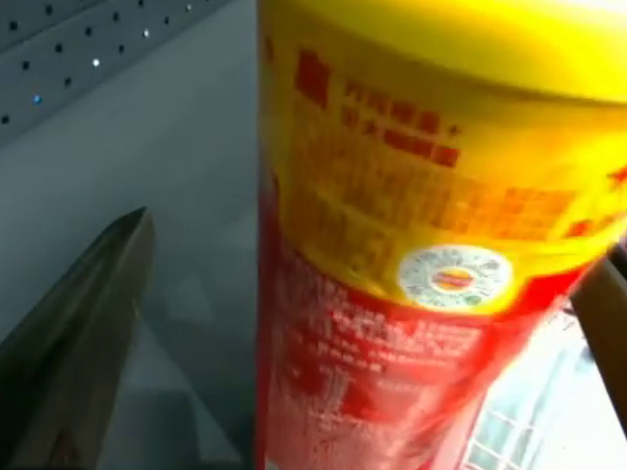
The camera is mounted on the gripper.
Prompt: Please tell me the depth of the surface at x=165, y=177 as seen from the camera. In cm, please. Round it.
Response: 30cm

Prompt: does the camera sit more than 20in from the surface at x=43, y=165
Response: No

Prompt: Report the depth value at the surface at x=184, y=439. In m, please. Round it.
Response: 0.20m

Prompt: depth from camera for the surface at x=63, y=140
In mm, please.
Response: 321mm

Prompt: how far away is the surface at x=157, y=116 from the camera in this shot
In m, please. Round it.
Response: 0.35m

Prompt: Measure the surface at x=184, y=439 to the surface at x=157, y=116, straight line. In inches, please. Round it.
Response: 9in

